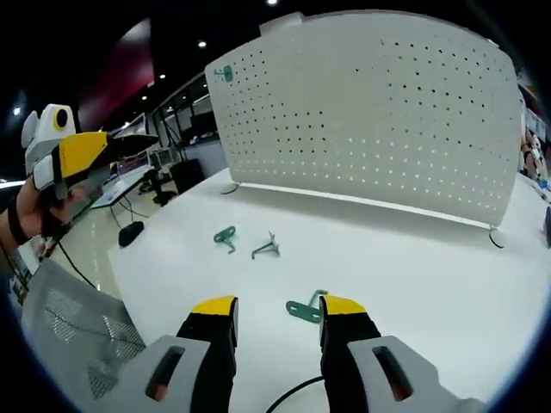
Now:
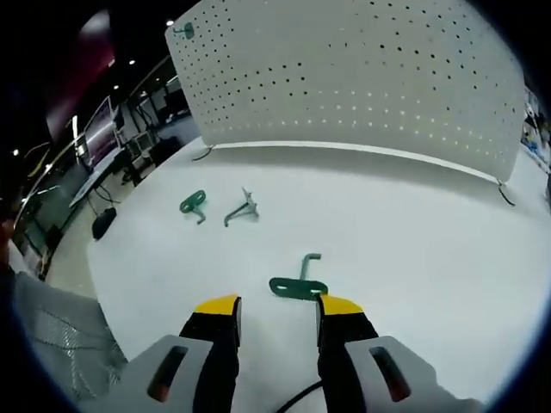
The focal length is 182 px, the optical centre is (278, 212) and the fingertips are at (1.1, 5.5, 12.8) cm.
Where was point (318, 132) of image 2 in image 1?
[337, 186]
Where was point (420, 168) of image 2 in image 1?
[420, 221]
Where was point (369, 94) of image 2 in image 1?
[382, 157]
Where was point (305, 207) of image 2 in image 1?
[318, 252]
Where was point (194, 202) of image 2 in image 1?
[225, 235]
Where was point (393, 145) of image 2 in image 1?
[400, 201]
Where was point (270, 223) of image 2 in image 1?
[290, 261]
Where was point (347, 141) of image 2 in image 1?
[361, 196]
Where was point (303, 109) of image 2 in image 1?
[324, 165]
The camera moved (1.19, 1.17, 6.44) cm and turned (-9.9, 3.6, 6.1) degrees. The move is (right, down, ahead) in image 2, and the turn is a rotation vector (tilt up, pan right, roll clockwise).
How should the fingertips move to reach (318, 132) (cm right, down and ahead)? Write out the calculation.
In image 1: (337, 186)
Lens distortion: too large to triangulate
Depth by eye: about 28.8 cm
Right of the camera: about 7.0 cm
Down from the camera: about -14.0 cm
Offset = (right, down, depth) - fingertips = (7.0, -14.0, 28.8) - (1.1, 5.5, 12.8) = (5.9, -19.5, 16.0) cm
Between the fingers? no
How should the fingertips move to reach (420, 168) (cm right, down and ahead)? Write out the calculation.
In image 1: (420, 221)
Lens distortion: too large to triangulate
Depth by eye: about 21.1 cm
Right of the camera: about 21.9 cm
Down from the camera: about -6.8 cm
Offset = (right, down, depth) - fingertips = (21.9, -6.8, 21.1) - (1.1, 5.5, 12.8) = (20.8, -12.3, 8.3) cm
Between the fingers? no
